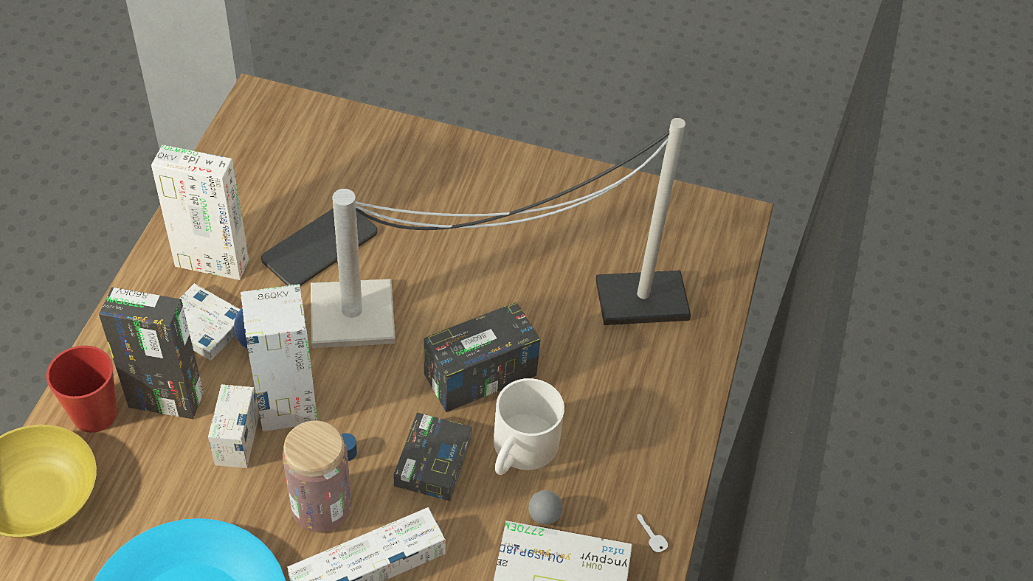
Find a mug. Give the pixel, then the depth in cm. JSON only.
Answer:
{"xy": [527, 416], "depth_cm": 168.3}

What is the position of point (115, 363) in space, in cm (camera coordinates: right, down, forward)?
(-47.1, 8.5, 158.9)

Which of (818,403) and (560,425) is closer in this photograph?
(818,403)

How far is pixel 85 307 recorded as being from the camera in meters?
2.733

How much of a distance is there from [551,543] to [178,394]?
0.479 m

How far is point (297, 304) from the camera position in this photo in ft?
5.028

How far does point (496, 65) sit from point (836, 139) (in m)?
1.548

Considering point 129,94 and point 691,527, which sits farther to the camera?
point 129,94

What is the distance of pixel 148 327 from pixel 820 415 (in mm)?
754

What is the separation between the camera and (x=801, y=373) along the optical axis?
139.3 centimetres

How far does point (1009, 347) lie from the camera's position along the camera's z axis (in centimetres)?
278.9

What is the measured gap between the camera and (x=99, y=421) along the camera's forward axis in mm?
1624

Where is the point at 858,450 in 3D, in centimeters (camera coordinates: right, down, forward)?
(66.2, 30.9, 261.6)

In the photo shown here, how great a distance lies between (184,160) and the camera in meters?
1.656

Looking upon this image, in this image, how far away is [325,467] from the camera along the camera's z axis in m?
1.468

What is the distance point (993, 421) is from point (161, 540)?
5.783 feet

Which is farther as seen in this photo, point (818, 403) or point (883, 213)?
point (883, 213)

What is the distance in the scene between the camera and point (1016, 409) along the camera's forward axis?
2.694 m
